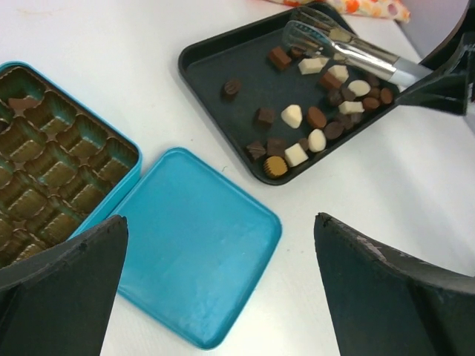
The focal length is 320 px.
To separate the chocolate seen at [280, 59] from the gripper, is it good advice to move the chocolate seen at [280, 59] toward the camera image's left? no
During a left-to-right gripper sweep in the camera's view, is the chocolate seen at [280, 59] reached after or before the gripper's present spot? after
